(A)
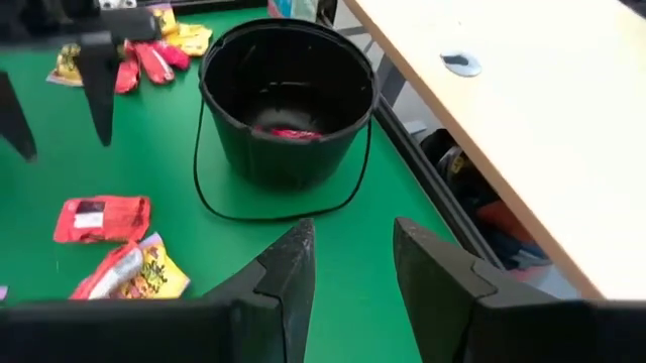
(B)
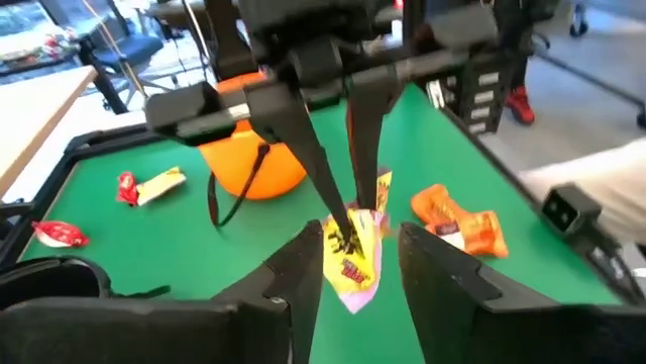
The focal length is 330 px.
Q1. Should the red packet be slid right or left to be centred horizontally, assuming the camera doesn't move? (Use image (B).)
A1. right

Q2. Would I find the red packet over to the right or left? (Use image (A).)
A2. left

